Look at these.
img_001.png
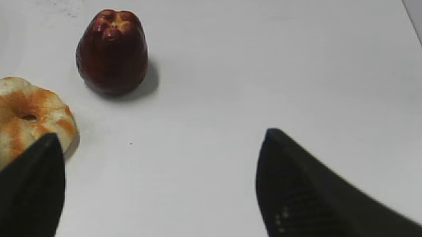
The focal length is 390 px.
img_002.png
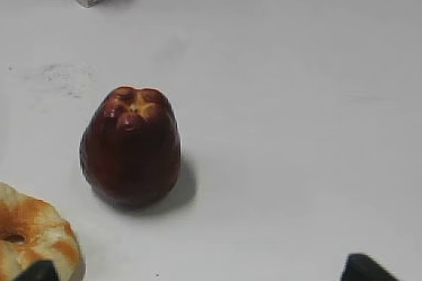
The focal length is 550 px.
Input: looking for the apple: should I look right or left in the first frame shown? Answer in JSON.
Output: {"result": "left"}
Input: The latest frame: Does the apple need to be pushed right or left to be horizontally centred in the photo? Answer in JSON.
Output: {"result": "right"}
